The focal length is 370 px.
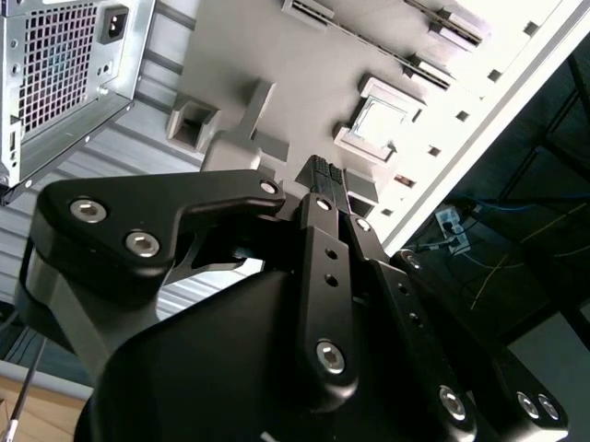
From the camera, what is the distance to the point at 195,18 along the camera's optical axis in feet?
0.965

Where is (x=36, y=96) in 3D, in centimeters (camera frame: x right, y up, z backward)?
(-15.1, 7.2, -21.1)

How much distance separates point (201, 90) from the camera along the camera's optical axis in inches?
12.66

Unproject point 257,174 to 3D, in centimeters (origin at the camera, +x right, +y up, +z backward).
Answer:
(-1.2, 1.5, -12.3)

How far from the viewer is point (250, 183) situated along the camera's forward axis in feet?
0.379

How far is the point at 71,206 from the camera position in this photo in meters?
0.072

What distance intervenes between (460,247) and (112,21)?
55.56 inches

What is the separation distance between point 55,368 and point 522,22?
235.9cm

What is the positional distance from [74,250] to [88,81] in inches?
9.81

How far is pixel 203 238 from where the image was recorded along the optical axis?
10.6cm

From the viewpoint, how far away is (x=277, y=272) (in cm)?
9.2

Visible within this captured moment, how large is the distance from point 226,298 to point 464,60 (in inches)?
12.13

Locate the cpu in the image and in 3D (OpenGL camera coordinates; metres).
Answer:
[383, 119], at (0.078, 0.087, -0.316)

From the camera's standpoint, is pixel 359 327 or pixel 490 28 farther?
pixel 490 28

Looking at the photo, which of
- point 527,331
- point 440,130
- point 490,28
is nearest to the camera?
point 490,28

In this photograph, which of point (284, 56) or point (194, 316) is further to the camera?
point (284, 56)

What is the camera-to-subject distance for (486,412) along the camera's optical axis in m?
0.089

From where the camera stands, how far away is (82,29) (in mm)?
226
